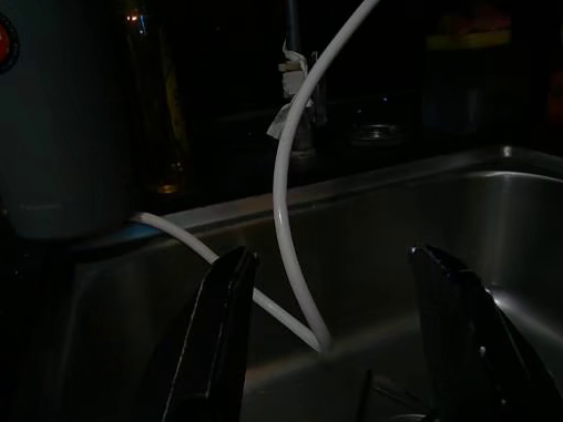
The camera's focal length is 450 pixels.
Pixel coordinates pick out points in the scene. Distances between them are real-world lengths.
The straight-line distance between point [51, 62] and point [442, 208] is sixteen inches.
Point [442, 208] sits twenty inches from the camera.
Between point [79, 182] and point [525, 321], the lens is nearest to point [79, 182].
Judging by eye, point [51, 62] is thirteen inches from the camera.
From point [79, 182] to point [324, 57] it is nine inches.
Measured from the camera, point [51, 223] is fourteen inches away.
